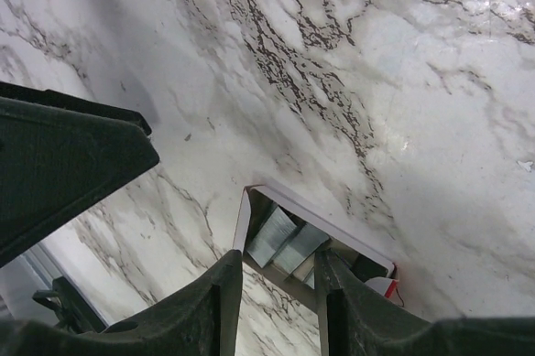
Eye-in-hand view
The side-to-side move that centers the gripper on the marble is five centimetres to the right.
